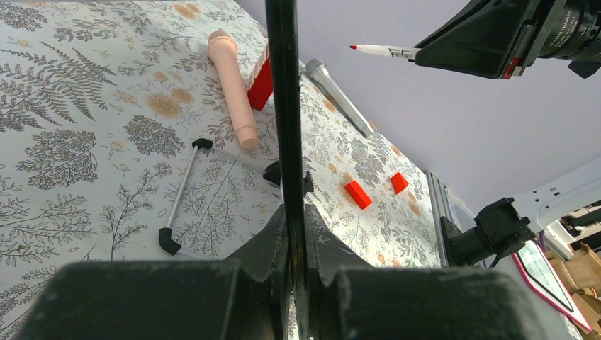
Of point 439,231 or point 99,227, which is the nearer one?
point 99,227

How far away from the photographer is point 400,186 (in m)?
0.661

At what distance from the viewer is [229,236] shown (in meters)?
0.315

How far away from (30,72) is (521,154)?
1.005 m

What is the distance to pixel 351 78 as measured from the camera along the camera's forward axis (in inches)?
32.05

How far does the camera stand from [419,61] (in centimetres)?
29.6

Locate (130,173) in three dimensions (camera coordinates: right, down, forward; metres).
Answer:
(-0.163, 0.001, 0.287)

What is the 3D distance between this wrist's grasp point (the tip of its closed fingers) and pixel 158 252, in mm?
170

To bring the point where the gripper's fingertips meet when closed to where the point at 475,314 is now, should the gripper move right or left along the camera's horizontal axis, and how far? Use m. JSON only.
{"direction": "right", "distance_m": 0.019}

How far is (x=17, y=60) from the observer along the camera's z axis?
0.939 feet

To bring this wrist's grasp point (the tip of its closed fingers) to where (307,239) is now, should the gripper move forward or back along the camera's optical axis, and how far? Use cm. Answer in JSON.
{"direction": "back", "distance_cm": 5.2}

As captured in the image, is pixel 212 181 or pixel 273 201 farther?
pixel 273 201

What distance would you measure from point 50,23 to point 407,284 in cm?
46.3

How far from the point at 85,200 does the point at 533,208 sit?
25.65 inches

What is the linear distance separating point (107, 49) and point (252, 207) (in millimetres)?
265

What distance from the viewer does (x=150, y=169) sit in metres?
0.305

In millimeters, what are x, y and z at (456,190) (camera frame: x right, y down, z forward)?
(464, 51, 913)

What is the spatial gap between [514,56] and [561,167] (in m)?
0.733

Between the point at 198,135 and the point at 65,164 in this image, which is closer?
the point at 65,164

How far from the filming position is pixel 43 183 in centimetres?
23.5

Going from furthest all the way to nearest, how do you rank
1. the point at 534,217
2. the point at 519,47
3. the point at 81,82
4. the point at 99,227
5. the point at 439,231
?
the point at 439,231 → the point at 534,217 → the point at 81,82 → the point at 519,47 → the point at 99,227

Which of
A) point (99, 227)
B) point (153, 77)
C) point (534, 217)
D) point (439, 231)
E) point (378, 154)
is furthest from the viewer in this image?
point (378, 154)

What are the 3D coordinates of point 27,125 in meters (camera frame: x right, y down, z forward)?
(-0.232, -0.040, 0.255)

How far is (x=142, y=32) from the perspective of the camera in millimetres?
437

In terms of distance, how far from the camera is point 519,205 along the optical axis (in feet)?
1.794

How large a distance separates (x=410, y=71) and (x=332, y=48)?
0.680ft

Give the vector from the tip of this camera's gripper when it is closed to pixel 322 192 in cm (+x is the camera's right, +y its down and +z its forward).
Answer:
(3.4, 1.1, 32.5)
